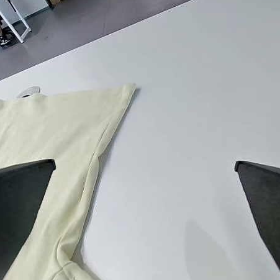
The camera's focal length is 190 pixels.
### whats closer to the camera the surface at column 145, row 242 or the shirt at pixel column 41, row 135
the surface at column 145, row 242

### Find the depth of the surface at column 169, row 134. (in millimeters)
227 millimeters

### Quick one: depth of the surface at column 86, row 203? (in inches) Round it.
8 inches

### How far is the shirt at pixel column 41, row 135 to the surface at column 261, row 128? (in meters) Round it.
0.31 meters

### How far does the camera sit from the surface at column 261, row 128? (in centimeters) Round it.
19 centimeters

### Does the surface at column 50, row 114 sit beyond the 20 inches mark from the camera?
nope

